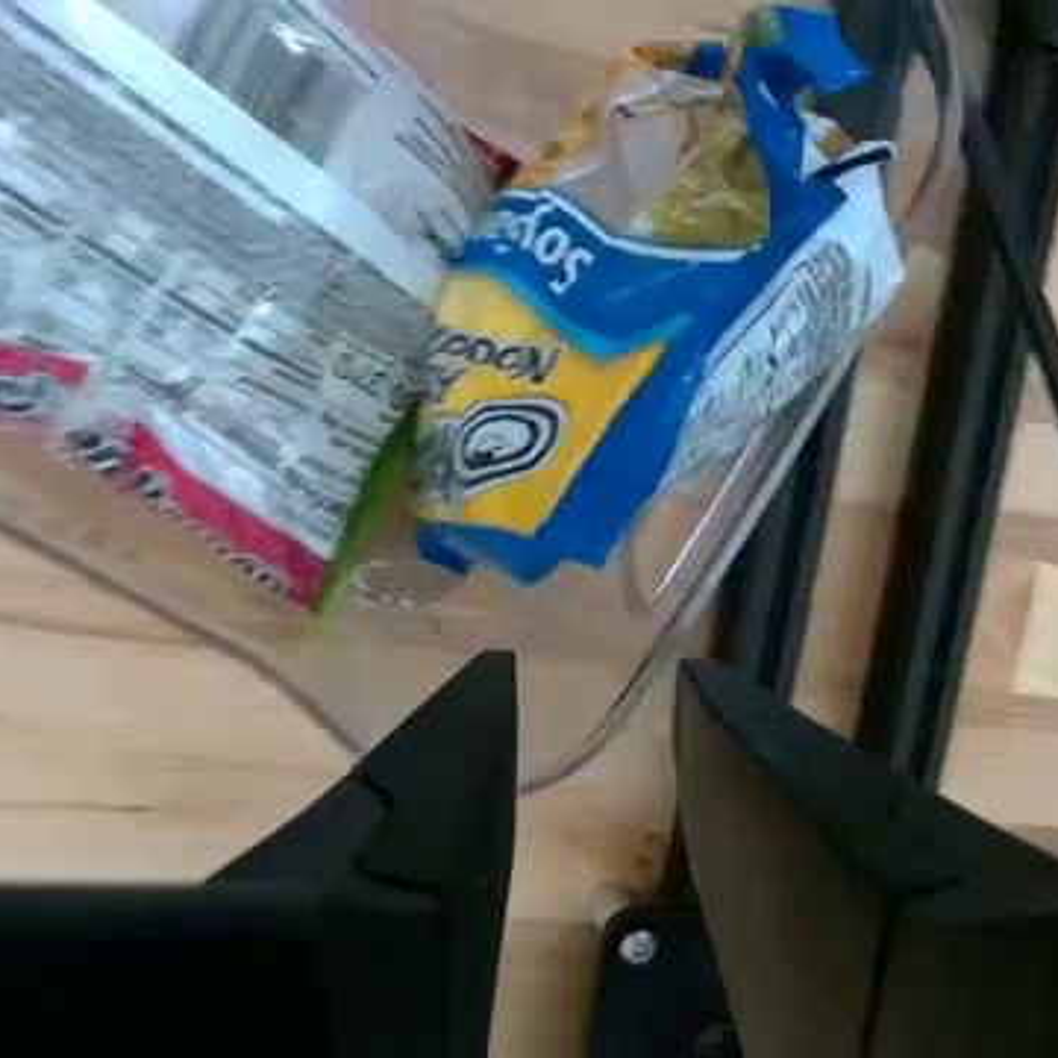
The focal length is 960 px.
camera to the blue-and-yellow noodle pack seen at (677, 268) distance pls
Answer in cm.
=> 16.3 centimetres.
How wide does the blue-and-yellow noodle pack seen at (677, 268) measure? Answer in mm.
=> Something like 63 millimetres.
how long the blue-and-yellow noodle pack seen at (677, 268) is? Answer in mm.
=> Maybe 97 millimetres.
